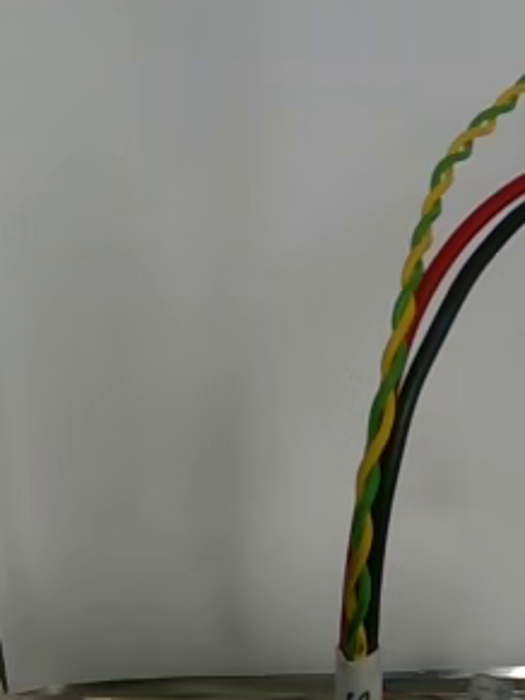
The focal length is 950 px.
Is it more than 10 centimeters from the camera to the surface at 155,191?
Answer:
yes
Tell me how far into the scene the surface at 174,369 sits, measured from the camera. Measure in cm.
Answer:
18.4 centimeters
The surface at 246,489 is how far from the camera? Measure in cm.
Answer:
19.2 centimeters
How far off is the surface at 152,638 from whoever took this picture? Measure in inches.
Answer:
8.2 inches
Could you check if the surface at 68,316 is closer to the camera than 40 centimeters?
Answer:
yes
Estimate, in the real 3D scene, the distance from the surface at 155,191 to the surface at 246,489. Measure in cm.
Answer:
6.2 centimeters
